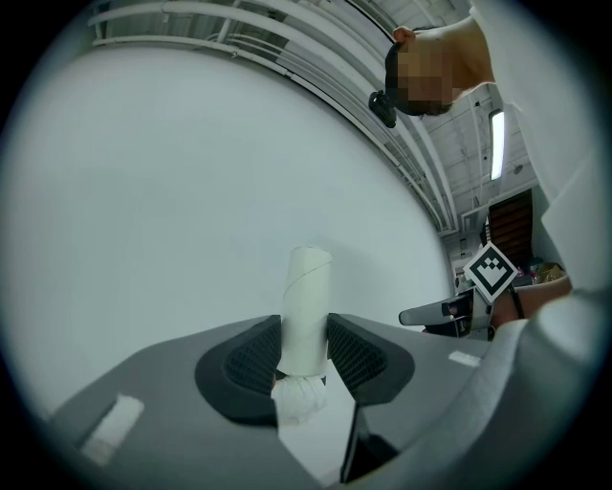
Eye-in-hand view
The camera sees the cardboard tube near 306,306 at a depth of 112 millimeters.
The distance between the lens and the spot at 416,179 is 1589 millimeters.
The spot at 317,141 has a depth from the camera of 613 millimeters.
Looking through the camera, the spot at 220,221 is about 283 millimeters away.
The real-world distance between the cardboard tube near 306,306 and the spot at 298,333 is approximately 24 millimeters.
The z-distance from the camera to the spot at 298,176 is 460 millimeters.
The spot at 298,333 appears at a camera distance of 107 millimeters.
